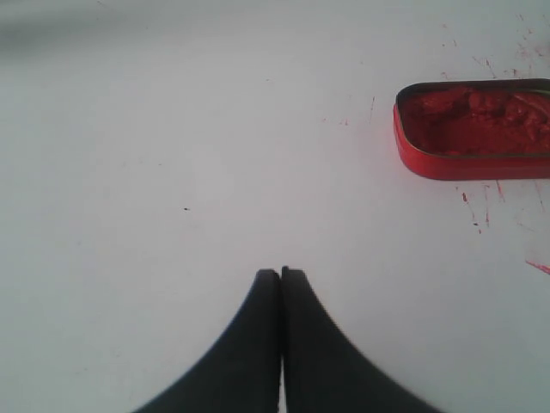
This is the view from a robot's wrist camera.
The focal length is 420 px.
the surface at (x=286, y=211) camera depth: 30.8 cm
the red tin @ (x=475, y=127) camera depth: 34.3 cm
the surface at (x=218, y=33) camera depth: 49.6 cm
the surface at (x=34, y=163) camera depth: 35.9 cm
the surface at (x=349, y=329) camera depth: 24.4 cm
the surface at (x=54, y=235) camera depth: 30.3 cm
